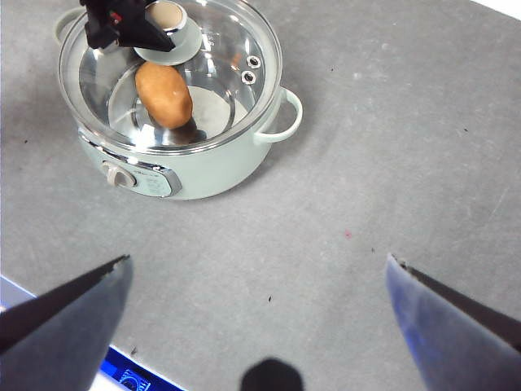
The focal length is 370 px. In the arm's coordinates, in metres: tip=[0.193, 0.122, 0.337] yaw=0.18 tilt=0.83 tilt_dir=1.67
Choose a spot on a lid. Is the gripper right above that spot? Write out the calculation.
Lid: pixel (236, 41)
Spot straight below the gripper: (239, 339)
Error right in the picture ≈ -0.020 m
Error up in the picture ≈ 0.330 m
Picture right, in the arm's axes = (cos(yaw), sin(yaw)) = (cos(0.18), sin(0.18)) = (0.984, 0.179)
Picture up, in the arm's axes = (-sin(yaw), cos(yaw)) = (-0.179, 0.984)
Move = error right × picture right + error up × picture up = -0.020 × (0.984, 0.179) + 0.330 × (-0.179, 0.984) = (-0.079, 0.321) m
New position = tip + move = (0.193, 0.122) + (-0.079, 0.321) = (0.114, 0.443) m
Length of the move = √((-0.079)² + 0.321²) = 0.331 m
Lined up (within 0.02 m)? 0.331 ≥ 0.02, so no
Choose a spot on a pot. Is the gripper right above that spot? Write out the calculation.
Pot: pixel (212, 167)
Spot straight below the gripper: (239, 339)
Error right in the picture ≈ -0.039 m
Error up in the picture ≈ 0.168 m
Picture right, in the arm's axes = (cos(yaw), sin(yaw)) = (cos(0.18), sin(0.18)) = (0.984, 0.179)
Picture up, in the arm's axes = (-sin(yaw), cos(yaw)) = (-0.179, 0.984)
Move = error right × picture right + error up × picture up = -0.039 × (0.984, 0.179) + 0.168 × (-0.179, 0.984) = (-0.068, 0.158) m
New position = tip + move = (0.193, 0.122) + (-0.068, 0.158) = (0.125, 0.280) m
Length of the move = √((-0.068)² + 0.158²) = 0.172 m
Lined up (within 0.02 m)? 0.172 ≥ 0.02, so no
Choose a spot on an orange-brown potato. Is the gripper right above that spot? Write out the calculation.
Orange-brown potato: pixel (163, 94)
Spot straight below the gripper: (239, 339)
Error right in the picture ≈ -0.100 m
Error up in the picture ≈ 0.253 m
Picture right, in the arm's axes = (cos(yaw), sin(yaw)) = (cos(0.18), sin(0.18)) = (0.984, 0.179)
Picture up, in the arm's axes = (-sin(yaw), cos(yaw)) = (-0.179, 0.984)
Move = error right × picture right + error up × picture up = -0.100 × (0.984, 0.179) + 0.253 × (-0.179, 0.984) = (-0.144, 0.231) m
New position = tip + move = (0.193, 0.122) + (-0.144, 0.231) = (0.049, 0.353) m
Length of the move = √((-0.144)² + 0.231²) = 0.272 m
Lined up (within 0.02 m)? 0.272 ≥ 0.02, so no
